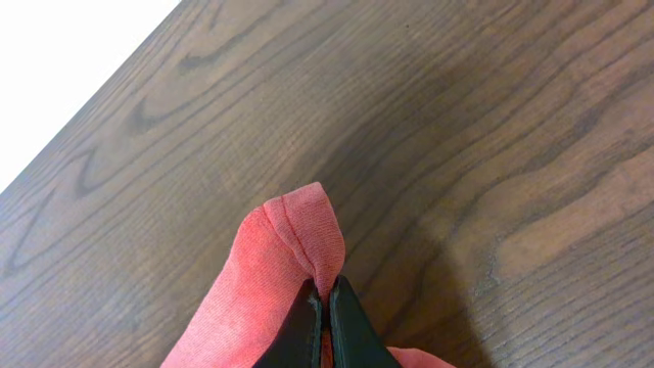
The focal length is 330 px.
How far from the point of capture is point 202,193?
0.26 meters

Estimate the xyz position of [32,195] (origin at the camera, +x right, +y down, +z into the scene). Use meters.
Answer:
(-0.330, 0.015, 0.371)

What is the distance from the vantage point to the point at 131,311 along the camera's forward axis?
0.882ft

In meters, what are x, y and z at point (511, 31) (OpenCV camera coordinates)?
(0.106, -0.085, 0.185)

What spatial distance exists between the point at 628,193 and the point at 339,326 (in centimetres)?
16.1

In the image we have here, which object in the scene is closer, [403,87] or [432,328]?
[432,328]

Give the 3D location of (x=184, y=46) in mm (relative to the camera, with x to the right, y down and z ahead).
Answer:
(-130, -127, 307)

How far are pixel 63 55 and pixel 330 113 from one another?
0.927 ft

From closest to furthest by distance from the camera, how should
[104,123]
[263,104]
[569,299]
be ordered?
[569,299], [263,104], [104,123]

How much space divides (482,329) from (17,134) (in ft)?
1.55

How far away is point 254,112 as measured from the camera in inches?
10.01

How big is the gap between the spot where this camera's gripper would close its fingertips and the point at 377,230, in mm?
106

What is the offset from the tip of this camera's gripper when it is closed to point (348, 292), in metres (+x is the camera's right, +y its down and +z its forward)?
(0.006, -0.007, -0.012)

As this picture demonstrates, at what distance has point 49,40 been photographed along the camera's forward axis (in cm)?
30.2

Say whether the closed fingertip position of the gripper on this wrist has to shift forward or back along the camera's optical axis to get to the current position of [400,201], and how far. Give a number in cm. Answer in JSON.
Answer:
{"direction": "forward", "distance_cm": 9.9}

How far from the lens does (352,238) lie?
7.94 inches

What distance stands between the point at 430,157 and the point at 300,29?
0.14 metres

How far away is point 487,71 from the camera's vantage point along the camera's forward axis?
0.612 feet

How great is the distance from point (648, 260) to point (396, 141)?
5.01 inches

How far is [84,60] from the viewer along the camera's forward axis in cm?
33.0

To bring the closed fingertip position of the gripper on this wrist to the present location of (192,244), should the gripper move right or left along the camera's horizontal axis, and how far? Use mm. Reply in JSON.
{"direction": "left", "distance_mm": 101}

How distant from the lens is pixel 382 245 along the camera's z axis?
0.19 meters

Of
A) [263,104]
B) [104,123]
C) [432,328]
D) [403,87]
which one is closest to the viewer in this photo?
[432,328]

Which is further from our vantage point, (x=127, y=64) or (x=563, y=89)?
(x=127, y=64)

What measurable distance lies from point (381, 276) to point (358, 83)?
4.90 inches

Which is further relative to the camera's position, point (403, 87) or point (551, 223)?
point (403, 87)

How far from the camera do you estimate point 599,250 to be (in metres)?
0.15
